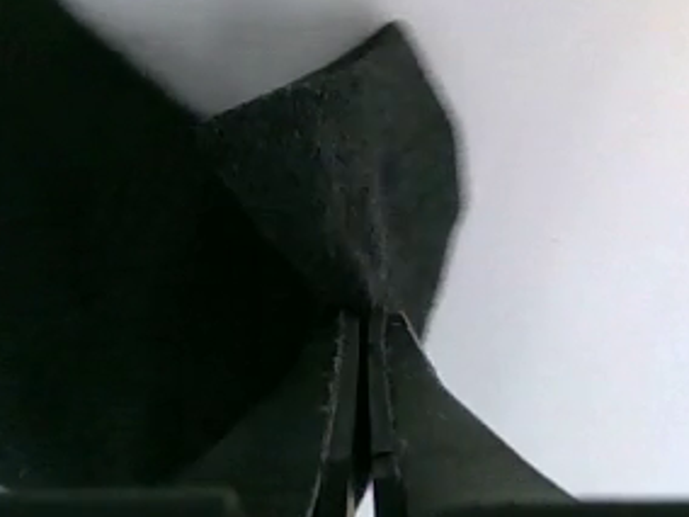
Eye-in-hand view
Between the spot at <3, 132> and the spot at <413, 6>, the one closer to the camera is the spot at <3, 132>.
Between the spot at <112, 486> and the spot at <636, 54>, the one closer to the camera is the spot at <112, 486>.
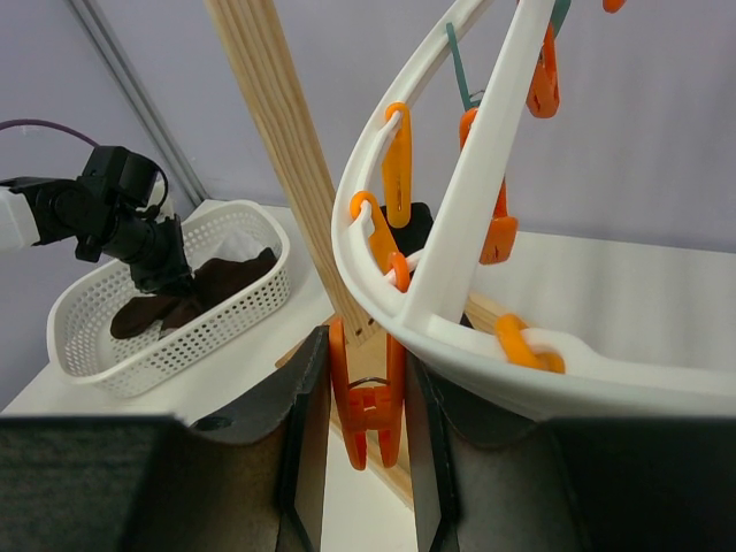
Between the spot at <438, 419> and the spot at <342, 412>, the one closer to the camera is the spot at <438, 419>.
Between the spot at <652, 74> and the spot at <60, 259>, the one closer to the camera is the spot at <652, 74>.
